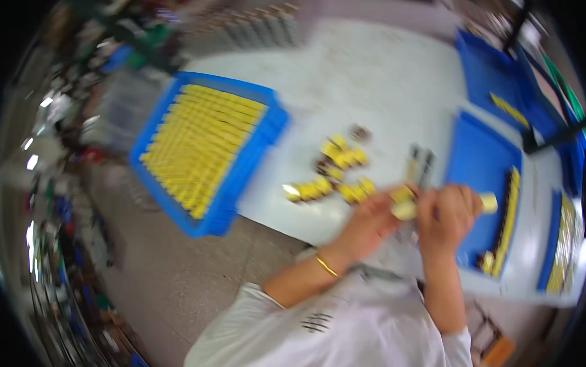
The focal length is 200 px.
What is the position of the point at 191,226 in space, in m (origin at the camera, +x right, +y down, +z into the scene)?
(-0.214, 0.087, 0.371)

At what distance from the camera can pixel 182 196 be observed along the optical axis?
1.383 ft

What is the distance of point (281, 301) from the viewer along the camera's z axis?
0.298 m

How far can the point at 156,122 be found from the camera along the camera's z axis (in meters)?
0.513

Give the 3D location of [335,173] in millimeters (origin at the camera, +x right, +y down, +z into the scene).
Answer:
(76, -19, 350)

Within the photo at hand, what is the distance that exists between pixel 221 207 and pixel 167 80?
510mm

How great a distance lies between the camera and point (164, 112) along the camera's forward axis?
1.675 feet

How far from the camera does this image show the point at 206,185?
1.357 feet

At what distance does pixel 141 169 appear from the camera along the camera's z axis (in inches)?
19.21

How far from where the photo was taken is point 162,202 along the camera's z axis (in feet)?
1.344

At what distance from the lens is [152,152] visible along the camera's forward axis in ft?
1.637

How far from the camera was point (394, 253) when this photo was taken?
323mm

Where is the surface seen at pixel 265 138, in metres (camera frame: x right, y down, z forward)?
(-0.056, -0.093, 0.399)
